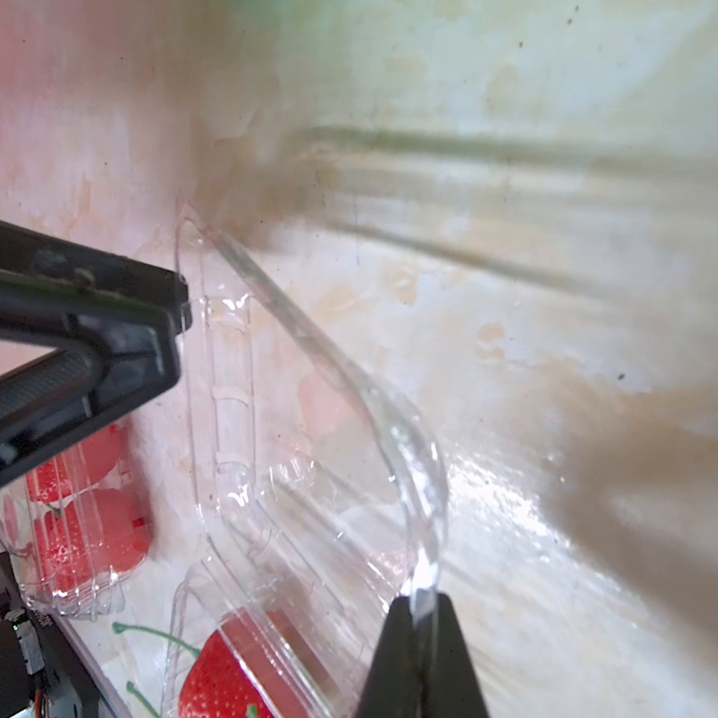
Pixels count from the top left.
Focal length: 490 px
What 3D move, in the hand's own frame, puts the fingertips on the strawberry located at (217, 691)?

Left by 2.5 in, down by 3.1 in, forward by 1.4 in.

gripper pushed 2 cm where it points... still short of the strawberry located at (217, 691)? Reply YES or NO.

YES.

